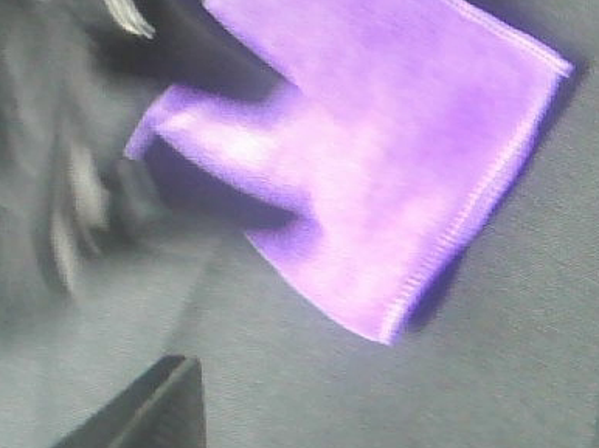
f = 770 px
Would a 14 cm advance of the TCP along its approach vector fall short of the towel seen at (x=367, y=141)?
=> Yes
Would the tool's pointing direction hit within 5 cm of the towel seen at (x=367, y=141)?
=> Yes
